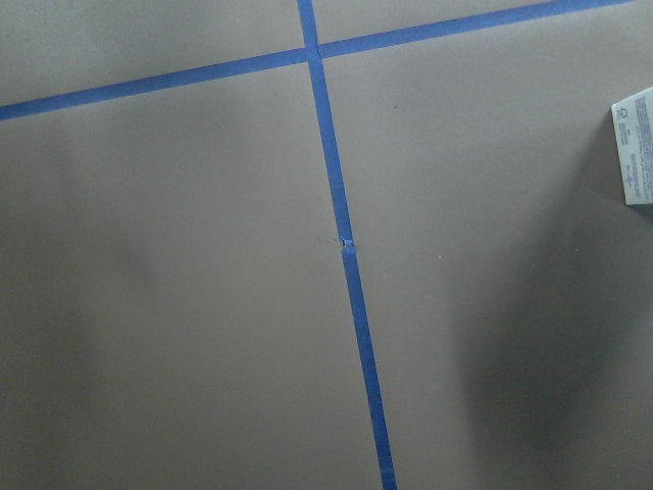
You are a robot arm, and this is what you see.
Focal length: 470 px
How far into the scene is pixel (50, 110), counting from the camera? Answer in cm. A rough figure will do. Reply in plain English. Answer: It's 33cm away.
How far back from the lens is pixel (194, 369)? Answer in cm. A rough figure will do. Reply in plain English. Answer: The depth is 34cm.
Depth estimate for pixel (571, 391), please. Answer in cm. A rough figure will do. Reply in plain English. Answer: I'd say 33cm.
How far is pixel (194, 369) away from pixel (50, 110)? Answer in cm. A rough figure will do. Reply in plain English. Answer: Somewhere around 21cm.
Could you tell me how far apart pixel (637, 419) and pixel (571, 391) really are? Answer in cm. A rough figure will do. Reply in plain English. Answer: They're about 5cm apart.
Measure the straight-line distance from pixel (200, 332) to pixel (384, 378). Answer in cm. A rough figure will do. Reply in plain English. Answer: ~13cm
